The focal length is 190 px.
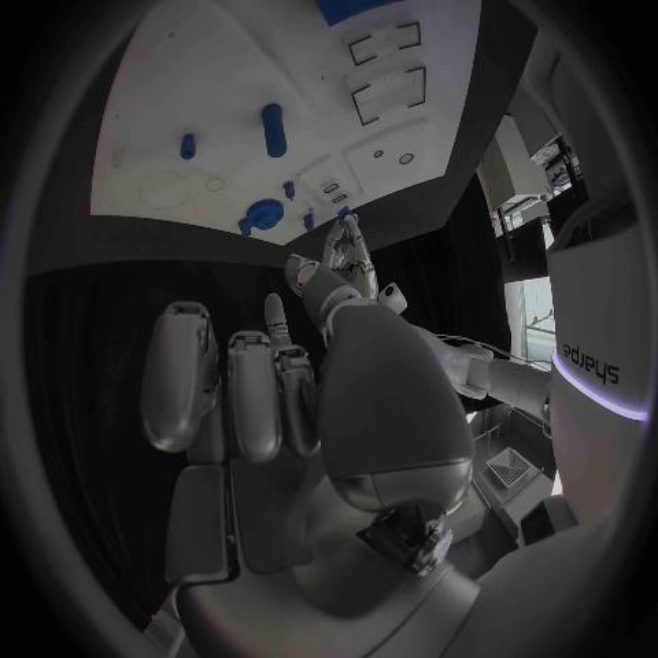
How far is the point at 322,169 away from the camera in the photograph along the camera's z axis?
208mm

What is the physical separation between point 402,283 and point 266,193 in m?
1.120

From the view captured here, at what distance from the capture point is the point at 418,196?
0.342m

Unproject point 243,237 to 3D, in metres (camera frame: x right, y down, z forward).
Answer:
(-0.165, -0.147, 0.338)

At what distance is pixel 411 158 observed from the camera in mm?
207

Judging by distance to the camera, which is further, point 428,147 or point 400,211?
point 400,211

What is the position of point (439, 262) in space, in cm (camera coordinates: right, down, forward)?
(86.6, -39.5, 119.6)

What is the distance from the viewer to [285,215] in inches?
12.24

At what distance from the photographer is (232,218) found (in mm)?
259

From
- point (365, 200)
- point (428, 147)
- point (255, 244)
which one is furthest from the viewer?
point (255, 244)

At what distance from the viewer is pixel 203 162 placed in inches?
5.01

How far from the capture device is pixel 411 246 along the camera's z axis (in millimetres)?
1163

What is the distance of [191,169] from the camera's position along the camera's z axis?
13.7 cm

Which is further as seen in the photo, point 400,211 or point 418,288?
point 418,288

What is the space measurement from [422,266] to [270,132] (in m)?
1.330

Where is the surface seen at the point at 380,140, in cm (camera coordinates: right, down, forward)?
(6.7, -18.1, 17.1)

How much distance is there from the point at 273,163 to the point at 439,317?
1392 millimetres

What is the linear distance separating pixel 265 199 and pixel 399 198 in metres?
0.278

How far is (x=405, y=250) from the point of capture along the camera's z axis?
1.161m

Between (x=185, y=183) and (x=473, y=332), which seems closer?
(x=185, y=183)

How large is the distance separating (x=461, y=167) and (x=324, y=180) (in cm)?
26.7

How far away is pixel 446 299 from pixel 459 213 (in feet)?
1.853

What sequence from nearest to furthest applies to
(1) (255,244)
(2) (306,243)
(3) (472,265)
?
(1) (255,244) < (2) (306,243) < (3) (472,265)
